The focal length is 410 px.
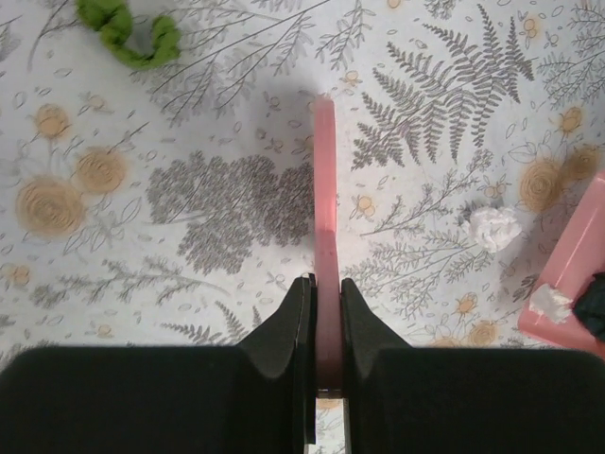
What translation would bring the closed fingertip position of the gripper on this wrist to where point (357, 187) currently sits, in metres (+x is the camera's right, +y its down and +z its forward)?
(0.032, -0.050, 0.154)

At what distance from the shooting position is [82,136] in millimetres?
268

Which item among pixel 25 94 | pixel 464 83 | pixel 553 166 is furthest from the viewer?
pixel 553 166

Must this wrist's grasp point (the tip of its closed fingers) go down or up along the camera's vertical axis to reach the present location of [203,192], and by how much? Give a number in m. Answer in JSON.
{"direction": "up", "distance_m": 0.044}

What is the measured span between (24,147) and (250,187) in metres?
0.14

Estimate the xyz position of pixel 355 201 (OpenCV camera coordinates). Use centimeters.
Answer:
(4.1, -1.9, 30.5)

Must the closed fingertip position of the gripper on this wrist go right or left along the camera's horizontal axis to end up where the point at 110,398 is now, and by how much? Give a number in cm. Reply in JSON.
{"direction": "left", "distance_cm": 2.5}

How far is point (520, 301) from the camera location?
13.85 inches

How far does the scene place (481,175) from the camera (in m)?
0.31

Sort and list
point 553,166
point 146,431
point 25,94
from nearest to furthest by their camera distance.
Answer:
1. point 146,431
2. point 25,94
3. point 553,166

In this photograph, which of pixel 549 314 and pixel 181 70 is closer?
pixel 181 70

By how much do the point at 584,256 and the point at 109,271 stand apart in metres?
0.36

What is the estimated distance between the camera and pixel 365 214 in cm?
30.9

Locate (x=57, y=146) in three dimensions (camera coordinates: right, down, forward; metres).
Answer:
(-0.154, -0.051, 0.268)

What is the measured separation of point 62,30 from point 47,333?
0.20m

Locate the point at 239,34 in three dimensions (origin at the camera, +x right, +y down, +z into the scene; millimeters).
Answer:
(-40, -123, 264)

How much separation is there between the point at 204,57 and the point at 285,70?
0.05 metres

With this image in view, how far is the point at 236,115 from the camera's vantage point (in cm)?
27.7

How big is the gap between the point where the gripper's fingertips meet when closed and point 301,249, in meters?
0.16

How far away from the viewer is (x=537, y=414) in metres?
0.03

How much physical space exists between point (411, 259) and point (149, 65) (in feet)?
0.76

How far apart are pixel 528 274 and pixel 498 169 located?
10.4cm

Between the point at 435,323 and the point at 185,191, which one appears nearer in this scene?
the point at 185,191

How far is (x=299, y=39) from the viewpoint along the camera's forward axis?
0.884ft

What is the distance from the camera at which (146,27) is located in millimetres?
257

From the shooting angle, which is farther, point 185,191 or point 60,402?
point 185,191

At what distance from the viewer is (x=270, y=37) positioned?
0.27 metres
